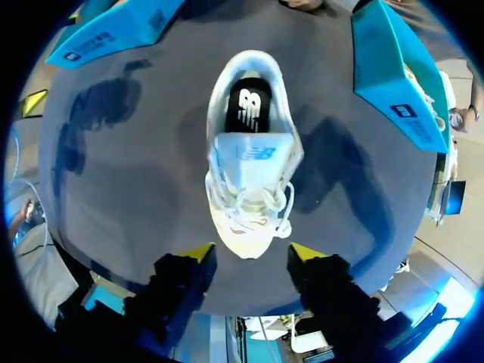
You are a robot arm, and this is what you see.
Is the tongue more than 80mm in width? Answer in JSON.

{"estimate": false}

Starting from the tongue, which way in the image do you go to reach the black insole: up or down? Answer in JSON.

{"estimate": "up"}

